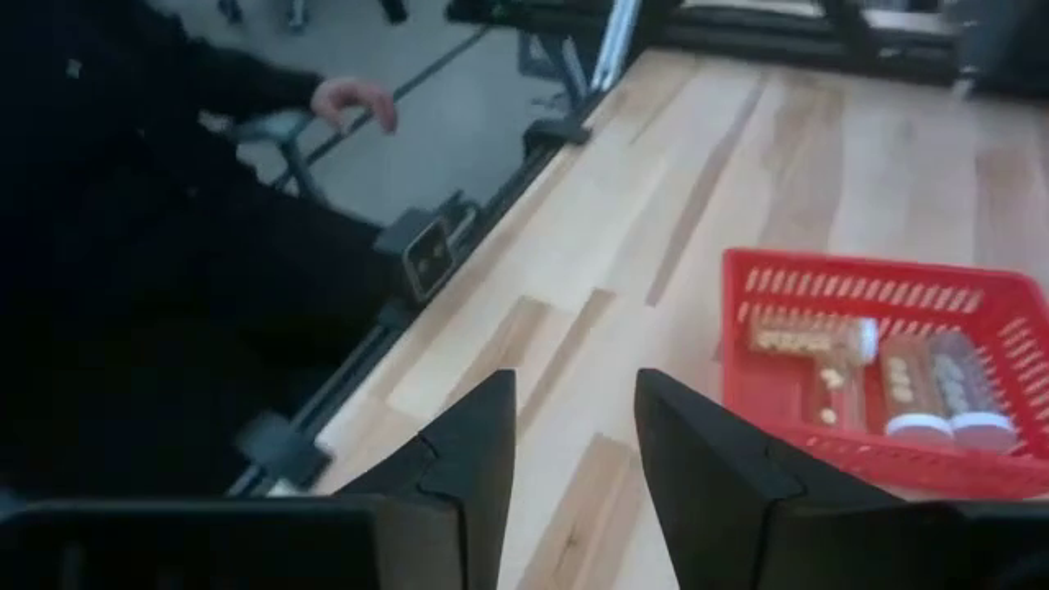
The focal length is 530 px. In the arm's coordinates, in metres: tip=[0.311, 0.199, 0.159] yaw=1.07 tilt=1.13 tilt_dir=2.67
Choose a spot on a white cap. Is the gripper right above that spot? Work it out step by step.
White cap: at (923, 428)
Going straight down, the gripper lands: below the image
Gap right in the image ≈ 0.173 m
Gap up in the image ≈ 0.069 m
Image right, in the arm's axes = (cos(yaw), sin(yaw)) = (cos(1.07), sin(1.07)) = (0.480, 0.877)
Image up, in the arm's axes = (-sin(yaw), cos(yaw)) = (-0.877, 0.480)
Move = gap right * image right + gap up * image up = 0.173 * (0.480, 0.877) + 0.069 * (-0.877, 0.480) = (0.023, 0.185) m
Target = tip + move = (0.311, 0.199) + (0.023, 0.185) = (0.334, 0.384) m
Distance to move = sqrt(0.023^2 + 0.185^2) = 0.186 m
Lined up (within 0.02 m)? 0.186 >= 0.02, so no
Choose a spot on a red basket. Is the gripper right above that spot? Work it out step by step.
Red basket: at (923, 297)
Going straight down, the gripper lands: below the image
Gap right in the image ≈ 0.202 m
Gap up in the image ≈ 0.140 m
Image right, in the arm's axes = (cos(yaw), sin(yaw)) = (cos(1.07), sin(1.07)) = (0.480, 0.877)
Image up, in the arm's axes = (-sin(yaw), cos(yaw)) = (-0.877, 0.480)
Move = gap right * image right + gap up * image up = 0.202 * (0.480, 0.877) + 0.140 * (-0.877, 0.480) = (-0.026, 0.244) m
Target = tip + move = (0.311, 0.199) + (-0.026, 0.244) = (0.285, 0.443) m
Distance to move = sqrt((-0.026)^2 + 0.244^2) = 0.245 m
Lined up (within 0.02 m)? 0.245 >= 0.02, so no
